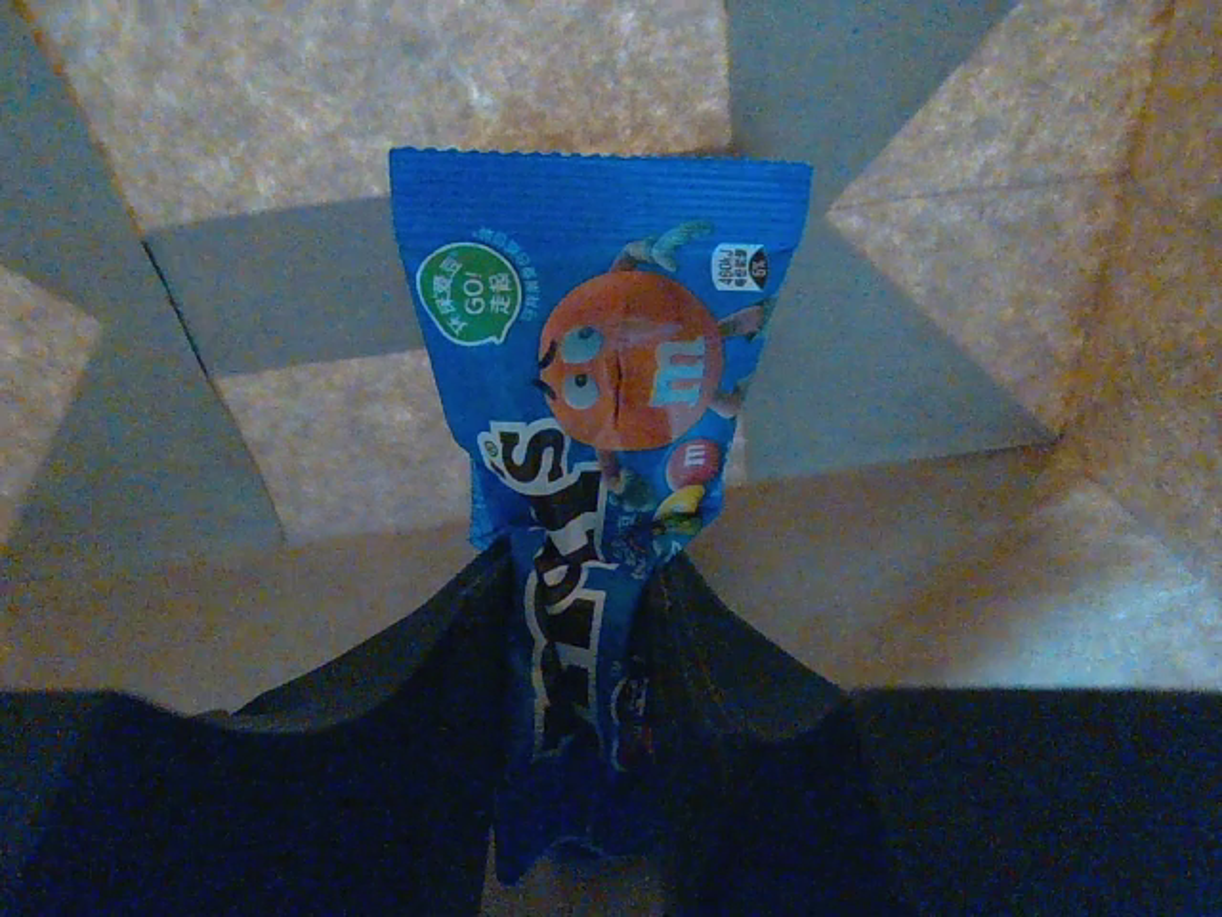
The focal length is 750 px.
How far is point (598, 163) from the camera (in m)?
0.10
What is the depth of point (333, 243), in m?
0.14
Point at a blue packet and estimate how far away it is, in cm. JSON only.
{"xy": [596, 291], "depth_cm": 10.9}
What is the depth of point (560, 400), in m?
0.12
